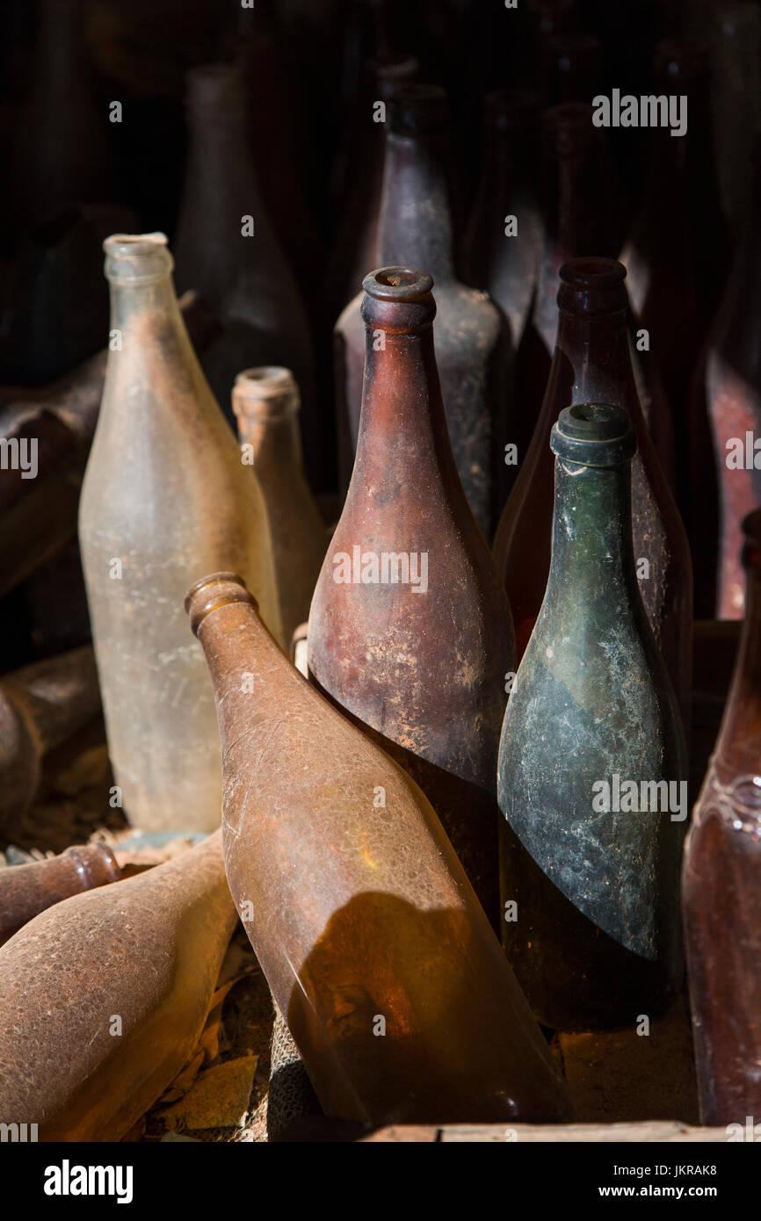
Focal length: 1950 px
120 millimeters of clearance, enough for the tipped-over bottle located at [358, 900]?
Yes.
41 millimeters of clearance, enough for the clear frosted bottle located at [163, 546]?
No.
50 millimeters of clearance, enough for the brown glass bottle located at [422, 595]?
No.
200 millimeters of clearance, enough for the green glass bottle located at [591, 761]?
Yes.
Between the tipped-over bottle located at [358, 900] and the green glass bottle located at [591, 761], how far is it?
approx 10.7 centimeters
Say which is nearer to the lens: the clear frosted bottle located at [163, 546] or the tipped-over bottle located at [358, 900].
That would be the tipped-over bottle.
